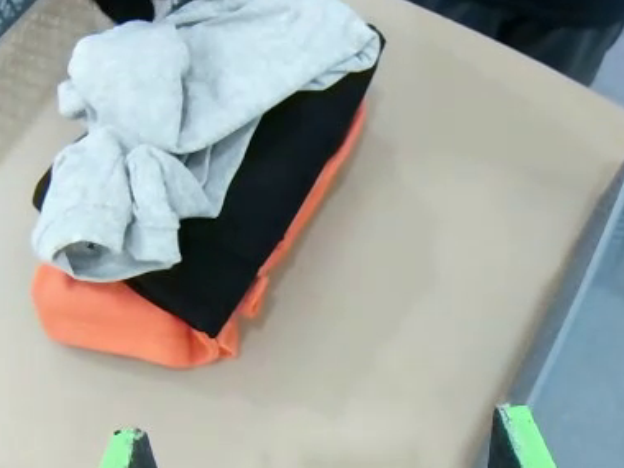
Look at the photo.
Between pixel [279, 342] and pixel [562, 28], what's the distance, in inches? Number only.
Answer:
20.8
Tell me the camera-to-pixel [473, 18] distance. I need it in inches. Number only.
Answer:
27.6
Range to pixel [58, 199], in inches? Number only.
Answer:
13.4
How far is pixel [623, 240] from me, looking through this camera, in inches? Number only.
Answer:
17.5
